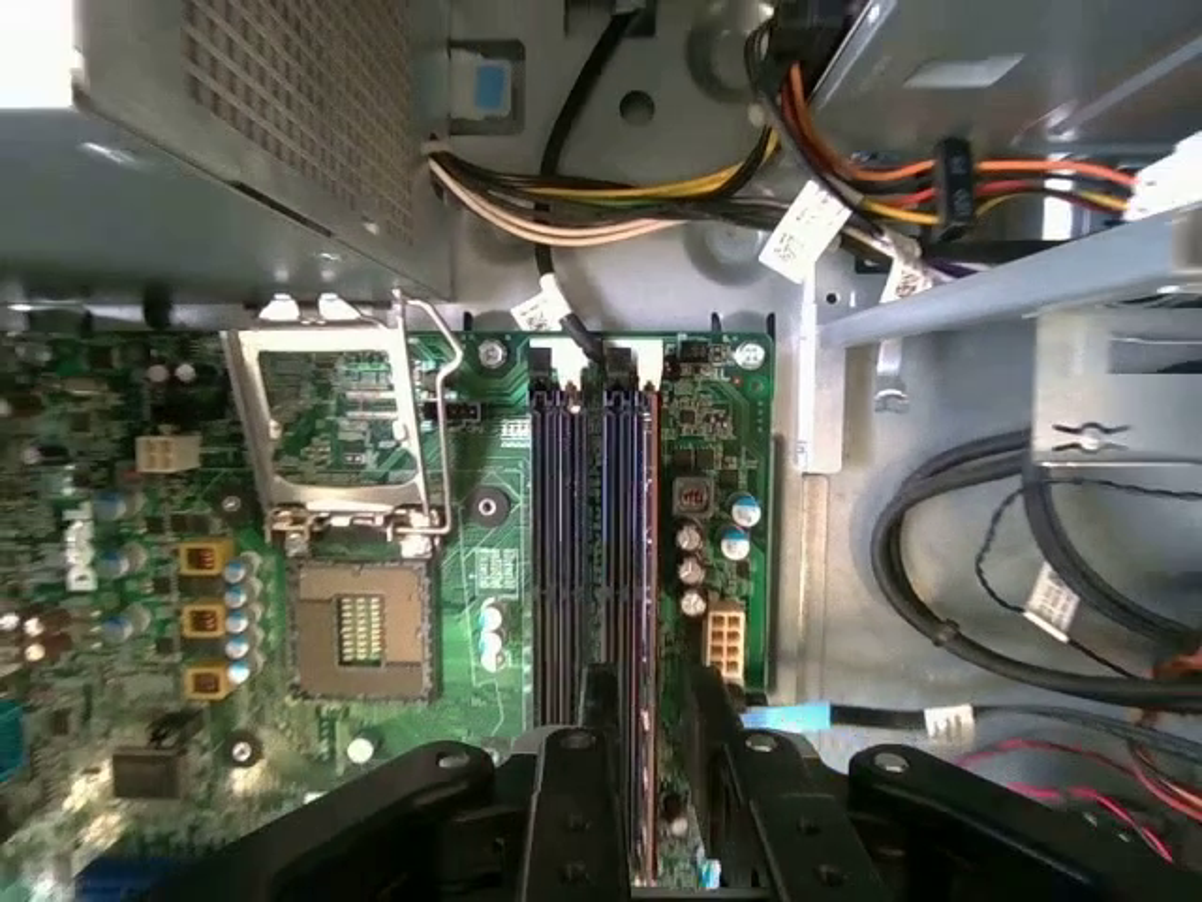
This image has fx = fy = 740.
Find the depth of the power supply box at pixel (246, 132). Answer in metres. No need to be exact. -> 0.10m
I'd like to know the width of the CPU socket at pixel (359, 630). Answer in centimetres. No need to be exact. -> 4cm
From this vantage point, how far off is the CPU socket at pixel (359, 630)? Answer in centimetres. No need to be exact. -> 22cm
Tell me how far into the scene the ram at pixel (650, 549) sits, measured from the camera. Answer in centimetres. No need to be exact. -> 20cm
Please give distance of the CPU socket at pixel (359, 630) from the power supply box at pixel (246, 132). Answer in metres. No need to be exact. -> 0.15m
